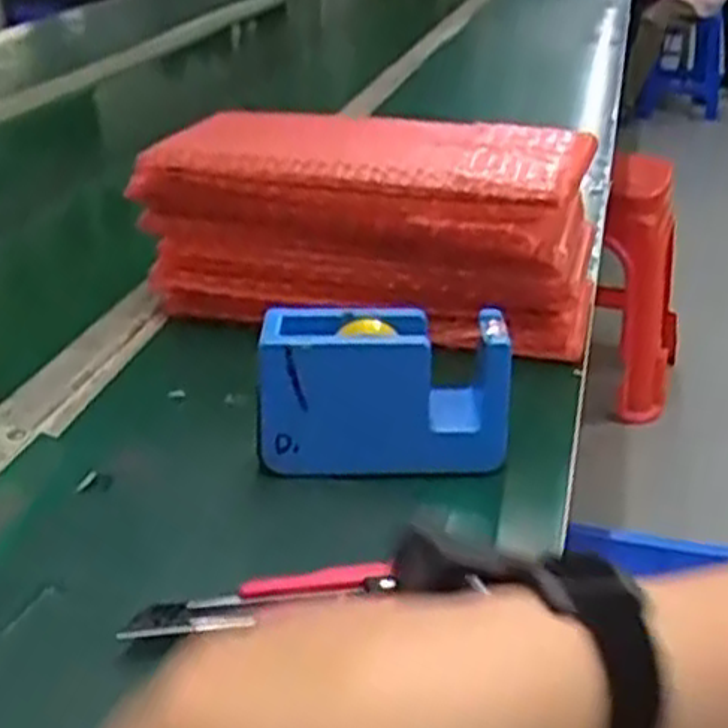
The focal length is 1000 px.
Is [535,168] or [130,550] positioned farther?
[535,168]

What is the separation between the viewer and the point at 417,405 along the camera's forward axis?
510 mm

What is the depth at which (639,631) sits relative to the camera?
0.916 ft

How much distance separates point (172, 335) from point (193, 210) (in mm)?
85

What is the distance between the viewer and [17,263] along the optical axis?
660 mm

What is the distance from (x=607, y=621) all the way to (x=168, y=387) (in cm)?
39.7

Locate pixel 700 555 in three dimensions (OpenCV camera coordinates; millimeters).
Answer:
(369, 210, 1079)

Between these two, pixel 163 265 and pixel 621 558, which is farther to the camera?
pixel 621 558

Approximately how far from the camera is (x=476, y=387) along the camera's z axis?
1.826 ft

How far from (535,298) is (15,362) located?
350 mm

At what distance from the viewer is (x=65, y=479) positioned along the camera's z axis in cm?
53.0

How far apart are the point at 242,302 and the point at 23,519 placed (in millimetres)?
232

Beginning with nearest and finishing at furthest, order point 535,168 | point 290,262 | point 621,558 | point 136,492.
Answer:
point 136,492, point 535,168, point 290,262, point 621,558

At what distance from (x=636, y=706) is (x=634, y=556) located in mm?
831

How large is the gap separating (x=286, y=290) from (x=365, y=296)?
5.4cm

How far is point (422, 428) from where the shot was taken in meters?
0.515

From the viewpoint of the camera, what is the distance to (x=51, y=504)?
0.509 meters

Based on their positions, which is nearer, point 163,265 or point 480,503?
point 480,503

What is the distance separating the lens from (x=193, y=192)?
65.7cm

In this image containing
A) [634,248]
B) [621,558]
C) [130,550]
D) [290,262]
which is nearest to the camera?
[130,550]

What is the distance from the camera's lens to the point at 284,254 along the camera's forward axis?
0.654 metres

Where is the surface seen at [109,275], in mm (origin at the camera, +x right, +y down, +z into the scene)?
(-171, -59, 677)

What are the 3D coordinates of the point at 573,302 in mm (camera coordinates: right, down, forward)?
(131, -39, 623)
